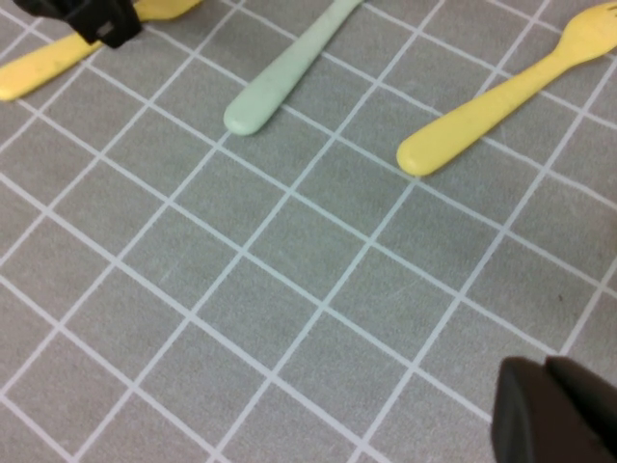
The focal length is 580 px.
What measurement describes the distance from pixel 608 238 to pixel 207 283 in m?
0.182

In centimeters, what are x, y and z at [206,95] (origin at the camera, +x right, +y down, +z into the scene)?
(-5.3, -7.9, 30.9)

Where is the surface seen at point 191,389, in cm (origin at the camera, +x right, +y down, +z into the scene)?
(-5.0, 6.2, 25.3)

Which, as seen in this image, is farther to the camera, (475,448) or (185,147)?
(185,147)

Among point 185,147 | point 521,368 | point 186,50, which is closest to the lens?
point 521,368

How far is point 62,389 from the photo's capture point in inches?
10.15

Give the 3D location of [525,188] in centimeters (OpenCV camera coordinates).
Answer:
(10.3, -2.7, 27.5)

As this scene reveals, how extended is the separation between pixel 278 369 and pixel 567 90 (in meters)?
0.198

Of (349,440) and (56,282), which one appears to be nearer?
(349,440)

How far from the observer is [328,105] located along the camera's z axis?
301 millimetres

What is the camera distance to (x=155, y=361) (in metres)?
0.259

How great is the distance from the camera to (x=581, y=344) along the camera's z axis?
247 millimetres

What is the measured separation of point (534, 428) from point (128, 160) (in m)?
0.254

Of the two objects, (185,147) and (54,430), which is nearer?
(54,430)

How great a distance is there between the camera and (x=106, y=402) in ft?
0.834

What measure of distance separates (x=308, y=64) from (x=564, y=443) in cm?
25.6

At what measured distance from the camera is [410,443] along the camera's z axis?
23.8 centimetres

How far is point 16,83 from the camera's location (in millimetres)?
315

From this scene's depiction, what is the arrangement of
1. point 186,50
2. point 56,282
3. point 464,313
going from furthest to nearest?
point 186,50
point 56,282
point 464,313

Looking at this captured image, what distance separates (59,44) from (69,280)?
0.137 metres

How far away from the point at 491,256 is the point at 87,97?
0.731 ft

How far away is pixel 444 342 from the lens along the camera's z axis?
0.252m

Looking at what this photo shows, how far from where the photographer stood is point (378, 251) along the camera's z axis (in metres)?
0.270
